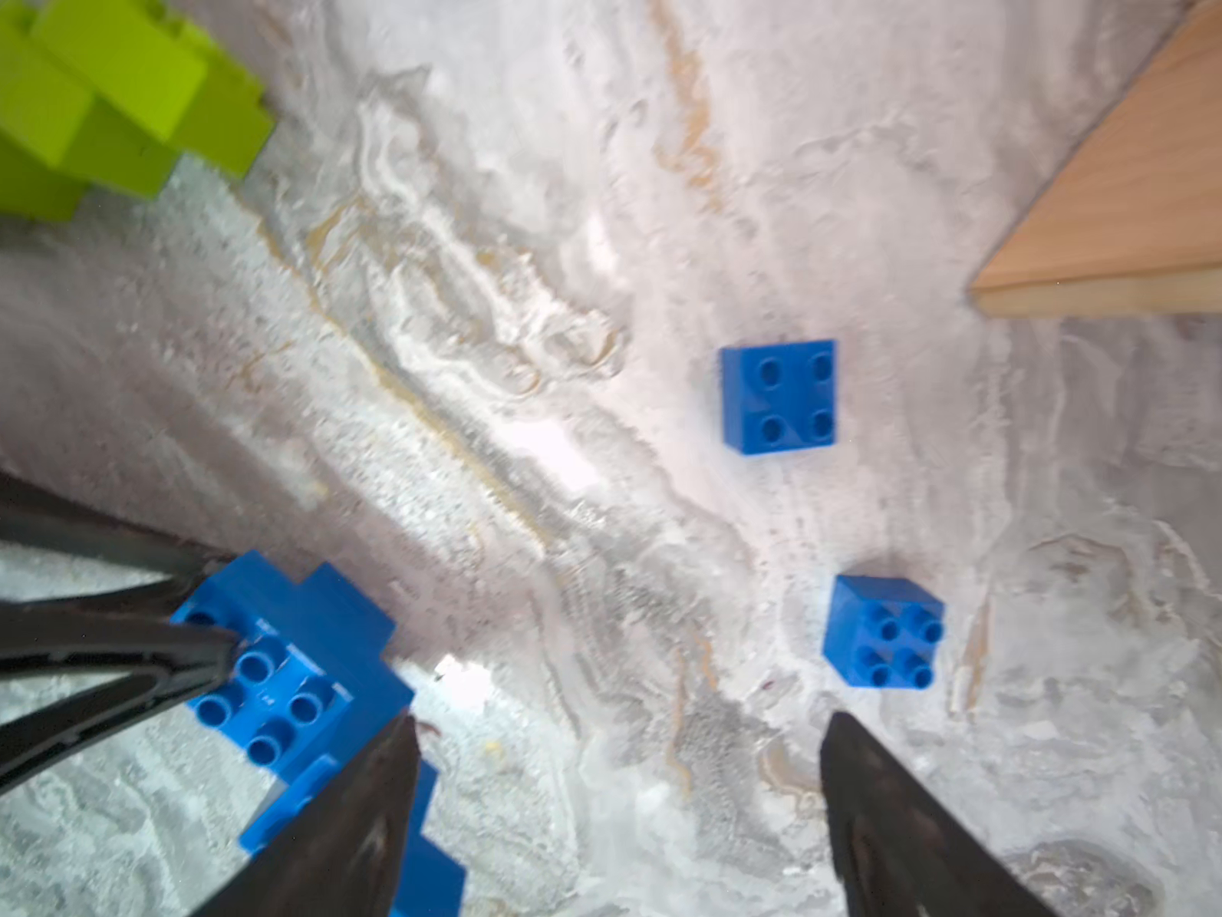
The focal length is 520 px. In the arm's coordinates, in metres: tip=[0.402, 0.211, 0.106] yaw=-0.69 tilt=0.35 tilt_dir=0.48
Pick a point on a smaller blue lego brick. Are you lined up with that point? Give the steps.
Smaller blue lego brick: at (777, 378)
Where the gripper would land: (579, 564)
Offset right in the picture ≈ 0.058 m
Offset up in the picture ≈ 0.061 m
Picture right, in the arm's axes = (cos(yaw), sin(yaw)) = (cos(-0.69), sin(-0.69)) = (0.771, -0.637)
Picture up, in the arm's axes = (-sin(yaw), cos(yaw)) = (0.637, 0.771)
Move = offset right · picture right + offset up · picture up = 0.058 · (0.771, -0.637) + 0.061 · (0.637, 0.771) = (0.084, 0.010) m
New position = tip + move = (0.402, 0.211) + (0.084, 0.010) = (0.486, 0.221) m
Length of the move = √(0.084² + 0.010²) = 0.085 m
Lined up (within 0.02 m)? 0.085 ≥ 0.02, so no
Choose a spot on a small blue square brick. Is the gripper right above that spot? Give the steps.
Small blue square brick: at (884, 621)
Where the gripper would land: (579, 564)
Offset right in the picture ≈ 0.102 m
Offset up in the picture ≈ -0.015 m
Picture right, in the arm's axes = (cos(yaw), sin(yaw)) = (cos(-0.69), sin(-0.69)) = (0.771, -0.637)
Picture up, in the arm's axes = (-sin(yaw), cos(yaw)) = (0.637, 0.771)
Move = offset right · picture right + offset up · picture up = 0.102 · (0.771, -0.637) + (-0.015) · (0.637, 0.771) = (0.069, -0.077) m
New position = tip + move = (0.402, 0.211) + (0.069, -0.077) = (0.471, 0.134) m
Length of the move = √(0.069² + (-0.077)²) = 0.103 m
Lined up (within 0.02 m)? 0.103 ≥ 0.02, so no
